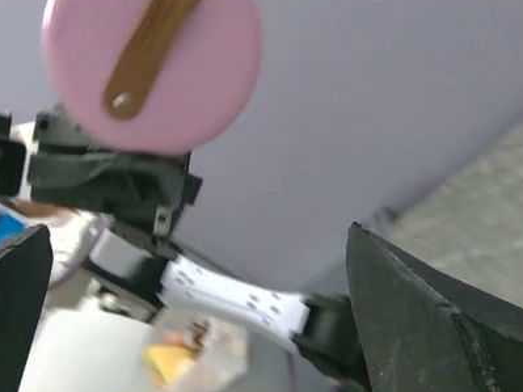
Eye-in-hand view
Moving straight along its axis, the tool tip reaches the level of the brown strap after 12 cm.
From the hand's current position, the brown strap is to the left.
